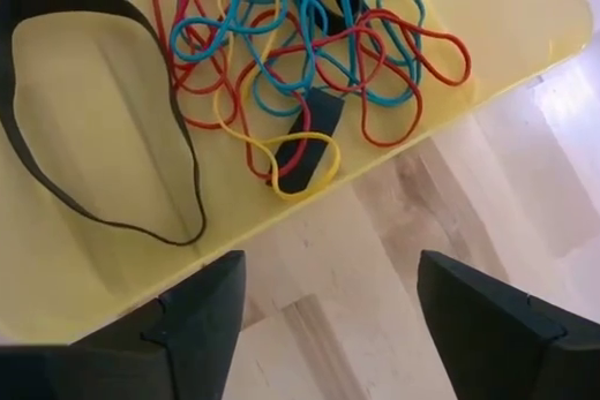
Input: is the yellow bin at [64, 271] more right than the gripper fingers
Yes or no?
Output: No.
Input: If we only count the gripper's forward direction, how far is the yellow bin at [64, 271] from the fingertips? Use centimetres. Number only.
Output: 5.4
